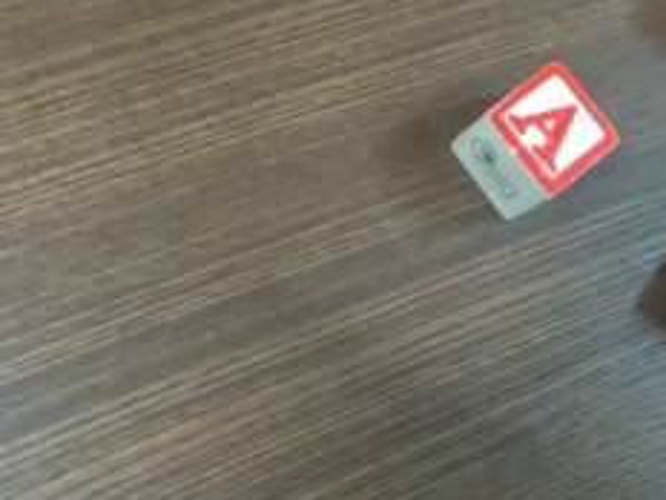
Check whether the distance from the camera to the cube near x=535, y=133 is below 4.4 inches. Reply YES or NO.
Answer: NO
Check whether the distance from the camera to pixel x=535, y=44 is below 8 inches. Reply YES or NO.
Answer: NO
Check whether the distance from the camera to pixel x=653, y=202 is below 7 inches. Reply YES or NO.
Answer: NO
